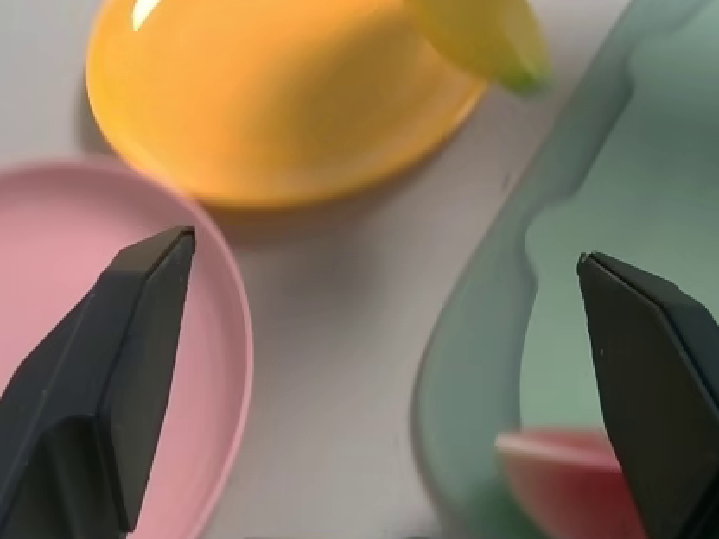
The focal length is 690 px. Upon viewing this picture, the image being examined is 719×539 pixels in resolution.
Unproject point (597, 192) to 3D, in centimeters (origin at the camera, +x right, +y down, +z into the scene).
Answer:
(9.1, -3.0, 26.4)

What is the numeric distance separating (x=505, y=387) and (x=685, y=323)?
0.139m

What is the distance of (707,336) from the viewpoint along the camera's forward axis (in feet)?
0.315

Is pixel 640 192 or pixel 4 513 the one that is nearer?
pixel 4 513

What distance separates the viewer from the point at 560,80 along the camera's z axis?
11.48 inches

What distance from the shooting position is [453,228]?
26.5 cm

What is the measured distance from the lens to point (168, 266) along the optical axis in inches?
4.30

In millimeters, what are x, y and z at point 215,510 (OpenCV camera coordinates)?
(-48, 79, 228)

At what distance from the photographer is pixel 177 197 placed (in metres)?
0.253

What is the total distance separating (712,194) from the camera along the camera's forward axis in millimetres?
257

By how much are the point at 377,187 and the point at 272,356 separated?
8.1cm

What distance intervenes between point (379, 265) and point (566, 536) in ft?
0.394

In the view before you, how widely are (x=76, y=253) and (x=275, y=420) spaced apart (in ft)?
0.368

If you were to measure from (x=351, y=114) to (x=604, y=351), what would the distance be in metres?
0.199

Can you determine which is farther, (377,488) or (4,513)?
(377,488)

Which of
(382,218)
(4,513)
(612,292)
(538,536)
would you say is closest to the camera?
(4,513)

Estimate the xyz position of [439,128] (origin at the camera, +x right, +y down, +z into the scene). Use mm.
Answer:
(32, -56, 270)

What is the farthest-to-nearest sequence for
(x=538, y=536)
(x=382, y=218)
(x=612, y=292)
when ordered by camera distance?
(x=382, y=218), (x=538, y=536), (x=612, y=292)

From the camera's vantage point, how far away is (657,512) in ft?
0.321

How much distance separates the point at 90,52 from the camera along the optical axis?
309 millimetres

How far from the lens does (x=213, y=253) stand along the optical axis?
0.246 meters

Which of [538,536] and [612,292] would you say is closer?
[612,292]

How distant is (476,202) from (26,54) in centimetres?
24.8
